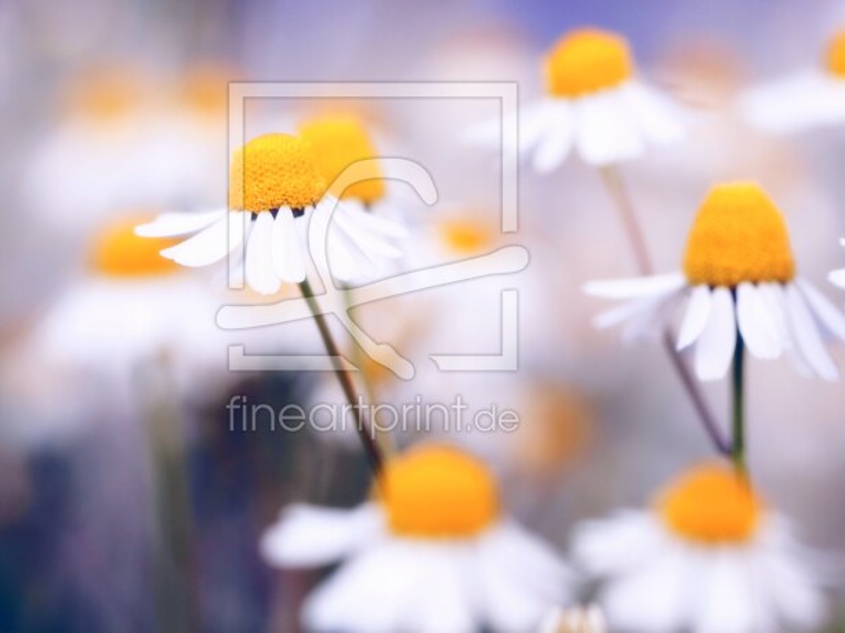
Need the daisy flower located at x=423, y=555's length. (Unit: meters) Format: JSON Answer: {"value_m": 0.022}
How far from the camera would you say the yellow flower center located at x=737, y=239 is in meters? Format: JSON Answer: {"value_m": 0.117}
